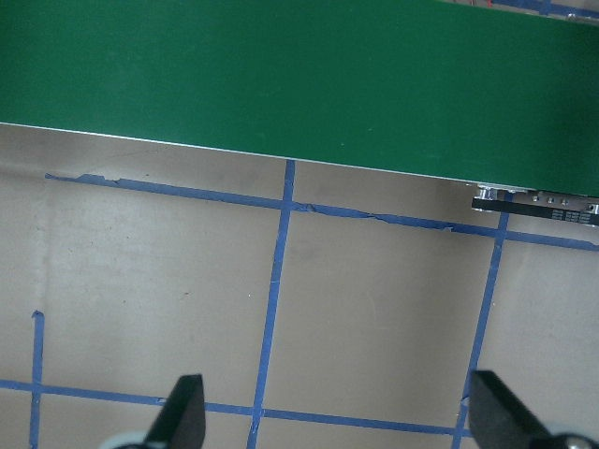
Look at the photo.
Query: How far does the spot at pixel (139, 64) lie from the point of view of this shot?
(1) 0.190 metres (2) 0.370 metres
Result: (2)
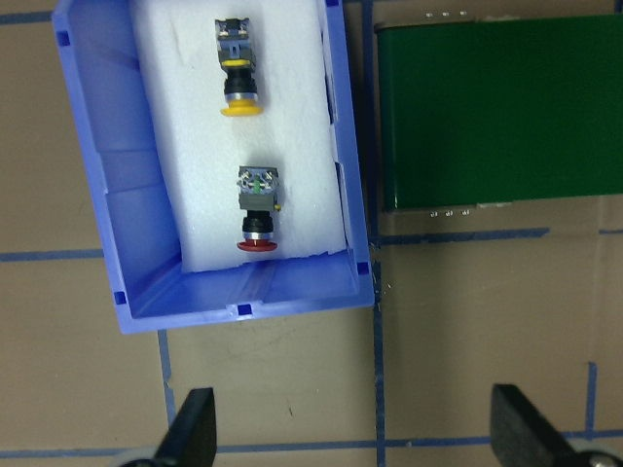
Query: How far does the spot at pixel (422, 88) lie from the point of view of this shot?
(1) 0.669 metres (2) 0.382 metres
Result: (2)
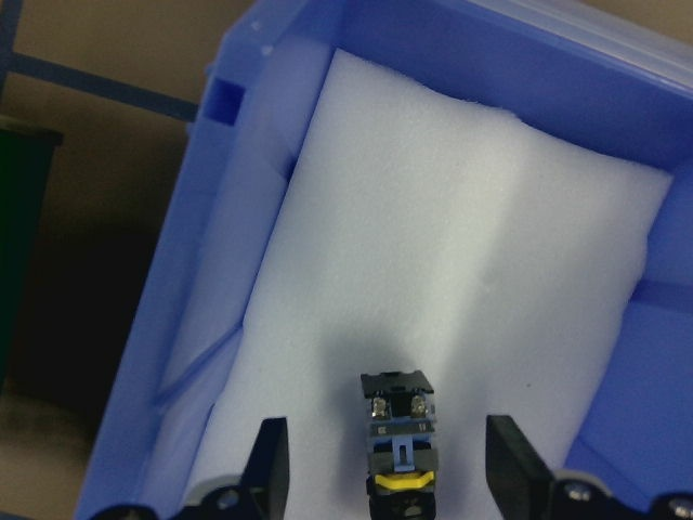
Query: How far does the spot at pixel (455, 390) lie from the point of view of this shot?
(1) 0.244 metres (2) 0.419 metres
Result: (1)
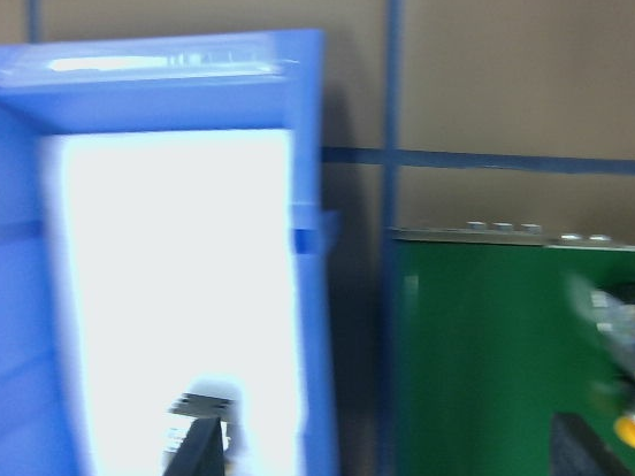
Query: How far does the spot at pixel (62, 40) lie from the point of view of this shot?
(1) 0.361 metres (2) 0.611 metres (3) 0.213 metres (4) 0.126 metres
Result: (1)
